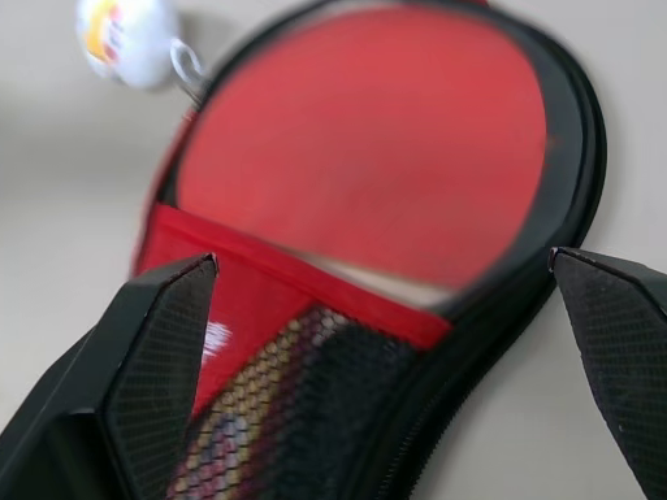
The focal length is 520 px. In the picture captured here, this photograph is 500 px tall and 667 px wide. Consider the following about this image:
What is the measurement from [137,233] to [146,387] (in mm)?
187

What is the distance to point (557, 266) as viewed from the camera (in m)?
0.105

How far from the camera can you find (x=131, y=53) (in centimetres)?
27.4

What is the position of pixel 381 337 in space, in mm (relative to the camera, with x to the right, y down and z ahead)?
(16, 29, 174)

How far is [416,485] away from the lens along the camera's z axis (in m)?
0.162

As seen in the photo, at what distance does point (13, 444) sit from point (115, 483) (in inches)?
0.51

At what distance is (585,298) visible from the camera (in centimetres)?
9.4

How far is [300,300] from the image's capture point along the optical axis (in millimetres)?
186

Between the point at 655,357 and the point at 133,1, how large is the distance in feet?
0.946

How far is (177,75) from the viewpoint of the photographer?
11.74 inches

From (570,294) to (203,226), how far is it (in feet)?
0.505

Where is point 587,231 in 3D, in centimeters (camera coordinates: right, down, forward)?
(8.9, -0.6, 18.0)

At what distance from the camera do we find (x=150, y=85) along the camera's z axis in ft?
0.955

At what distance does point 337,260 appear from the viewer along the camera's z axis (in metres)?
0.200

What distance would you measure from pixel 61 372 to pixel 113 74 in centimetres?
27.1

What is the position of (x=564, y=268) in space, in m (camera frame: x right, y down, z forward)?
(0.046, 0.004, 0.102)

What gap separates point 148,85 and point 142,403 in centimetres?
26.5

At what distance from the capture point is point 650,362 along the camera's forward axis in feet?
0.243
